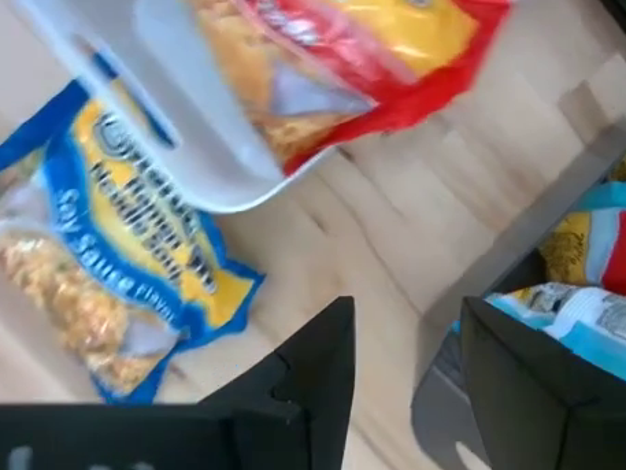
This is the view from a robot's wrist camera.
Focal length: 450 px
Q: Is pixel <367, 256> less than 0.1m from the camera?
A: No
B: Yes
A: A
Q: How far from the camera would you say pixel <134, 37> is?
A: 0.23m
B: 0.13m
A: A
Q: Estimate the camera's range to pixel <482, 243>.
A: 0.12m
B: 0.23m
A: B
Q: Find the depth of pixel <185, 319>.
A: 0.23m
B: 0.13m
A: A
Q: Can you tell how far pixel <485, 198> is from the camera?
A: 0.09m
B: 0.14m
C: 0.23m
A: C
Q: How much distance separates the camera from pixel <66, 265>?
A: 0.23m
B: 0.63m
C: 0.38m
A: A
Q: How far back from the lens is pixel <308, 277>?
A: 0.24m
B: 0.13m
C: 0.45m
D: 0.82m
A: A
